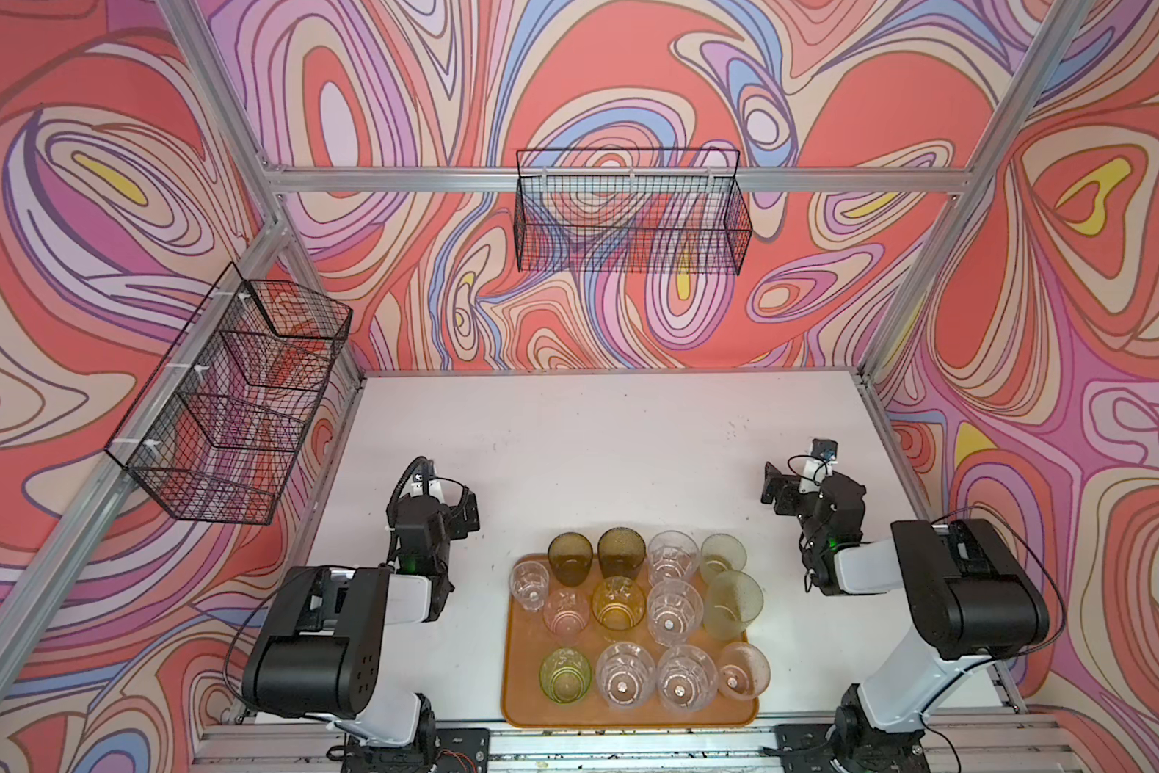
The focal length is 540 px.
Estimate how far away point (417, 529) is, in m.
0.711
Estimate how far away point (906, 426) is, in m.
1.142
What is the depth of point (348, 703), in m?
0.445
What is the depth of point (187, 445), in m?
0.712
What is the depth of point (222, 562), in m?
0.831
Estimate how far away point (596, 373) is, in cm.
126.2
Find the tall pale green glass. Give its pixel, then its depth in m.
(732, 601), 0.876 m
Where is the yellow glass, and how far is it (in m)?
(619, 604), 0.879 m
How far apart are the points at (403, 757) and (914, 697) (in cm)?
60.9
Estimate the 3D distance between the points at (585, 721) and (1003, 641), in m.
0.537
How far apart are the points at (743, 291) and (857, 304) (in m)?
0.247
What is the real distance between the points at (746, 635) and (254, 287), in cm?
94.3
